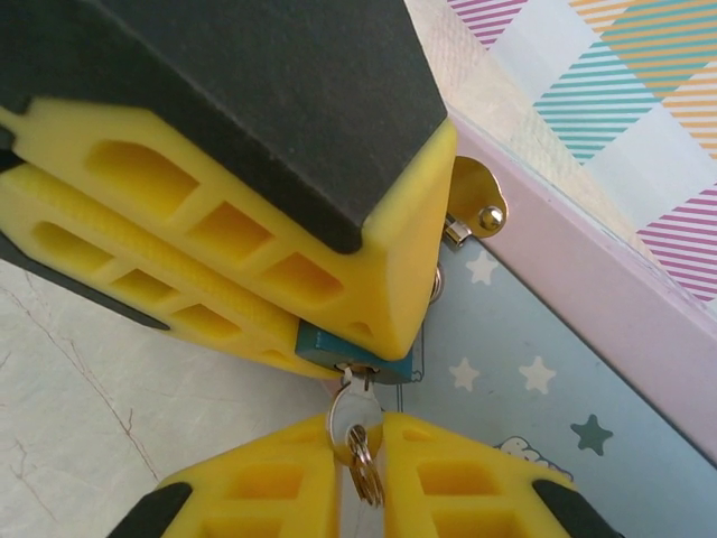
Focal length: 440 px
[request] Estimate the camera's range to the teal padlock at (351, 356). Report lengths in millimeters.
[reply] 75
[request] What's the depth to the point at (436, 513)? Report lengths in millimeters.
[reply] 57
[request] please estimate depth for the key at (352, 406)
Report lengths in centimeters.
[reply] 8.0
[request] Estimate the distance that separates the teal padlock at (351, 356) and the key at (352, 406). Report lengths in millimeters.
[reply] 11
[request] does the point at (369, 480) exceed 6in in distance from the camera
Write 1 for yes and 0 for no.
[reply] 0
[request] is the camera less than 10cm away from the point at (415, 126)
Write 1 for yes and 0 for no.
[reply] 1
